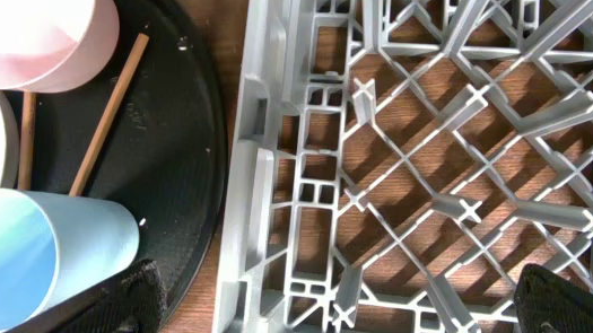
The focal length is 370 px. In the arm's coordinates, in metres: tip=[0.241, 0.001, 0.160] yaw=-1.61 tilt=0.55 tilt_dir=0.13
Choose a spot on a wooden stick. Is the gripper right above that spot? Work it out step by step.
Wooden stick: pixel (140, 44)
Where the gripper would land: (360, 223)
Offset right in the picture ≈ -0.172 m
Offset up in the picture ≈ 0.136 m
Picture right, in the arm's axes = (cos(yaw), sin(yaw)) = (cos(-1.61), sin(-1.61)) = (-0.039, -0.999)
Picture up, in the arm's axes = (-sin(yaw), cos(yaw)) = (0.999, -0.039)
Move = offset right · picture right + offset up · picture up = -0.172 · (-0.039, -0.999) + 0.136 · (0.999, -0.039) = (0.143, 0.167) m
Goal = tip + move = (0.241, 0.001) + (0.143, 0.167) = (0.384, 0.168) m
Distance to move = √(0.143² + 0.167²) = 0.220 m
Lined up (within 0.02 m)? 0.220 ≥ 0.02, so no
